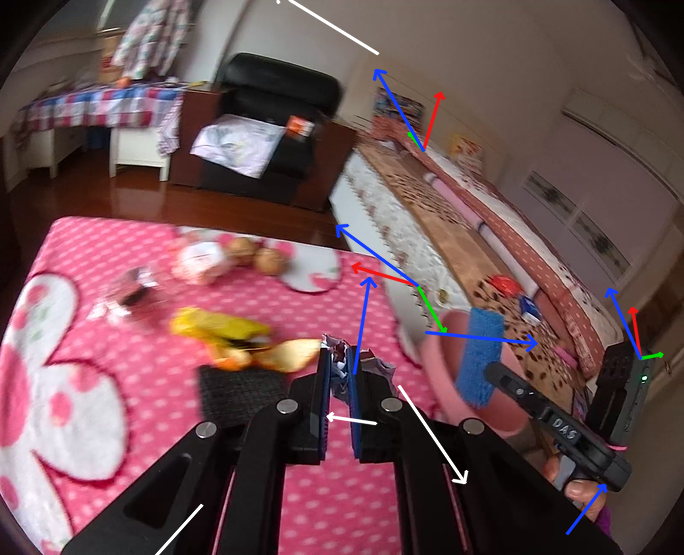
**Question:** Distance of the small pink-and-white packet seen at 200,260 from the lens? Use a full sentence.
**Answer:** The small pink-and-white packet seen at 200,260 has a depth from the camera of 9.7 inches.

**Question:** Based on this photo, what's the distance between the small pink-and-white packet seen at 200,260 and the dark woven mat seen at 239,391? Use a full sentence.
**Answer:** Taking depth into account, the small pink-and-white packet seen at 200,260 and the dark woven mat seen at 239,391 are 5.5 inches apart.

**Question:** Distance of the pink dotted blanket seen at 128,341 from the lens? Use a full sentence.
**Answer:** Measured from the camera, the pink dotted blanket seen at 128,341 is 7.3 inches away.

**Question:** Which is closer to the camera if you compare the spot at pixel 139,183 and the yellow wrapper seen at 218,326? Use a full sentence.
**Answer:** In this photo, of the spot at pixel 139,183 and the yellow wrapper seen at 218,326, the one closer to the camera is the yellow wrapper seen at 218,326.

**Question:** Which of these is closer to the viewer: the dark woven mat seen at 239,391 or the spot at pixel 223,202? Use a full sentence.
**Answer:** Comparing how far the dark woven mat seen at 239,391 and the spot at pixel 223,202 are from the camera, the nearer is the dark woven mat seen at 239,391.

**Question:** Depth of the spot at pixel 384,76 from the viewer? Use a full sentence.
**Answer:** From the viewpoint of this photo, the spot at pixel 384,76 is 54.8 inches away.

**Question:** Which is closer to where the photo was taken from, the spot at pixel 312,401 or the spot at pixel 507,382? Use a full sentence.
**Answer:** In the depth comparison of the spot at pixel 312,401 and the spot at pixel 507,382, the closer one is the spot at pixel 312,401.

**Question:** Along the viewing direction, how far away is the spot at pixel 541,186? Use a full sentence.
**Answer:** The camera is separated from the spot at pixel 541,186 by 86.5 inches.

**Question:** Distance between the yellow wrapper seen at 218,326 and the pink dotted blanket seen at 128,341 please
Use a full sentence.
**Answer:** The yellow wrapper seen at 218,326 and the pink dotted blanket seen at 128,341 sit about 3.9 inches from each other.

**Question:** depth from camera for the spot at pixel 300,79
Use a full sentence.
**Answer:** Looking through the camera, the spot at pixel 300,79 is about 51.0 inches away.

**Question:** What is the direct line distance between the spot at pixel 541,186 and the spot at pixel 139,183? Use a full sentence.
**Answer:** The spot at pixel 541,186 and the spot at pixel 139,183 sit about 143.7 inches from each other.

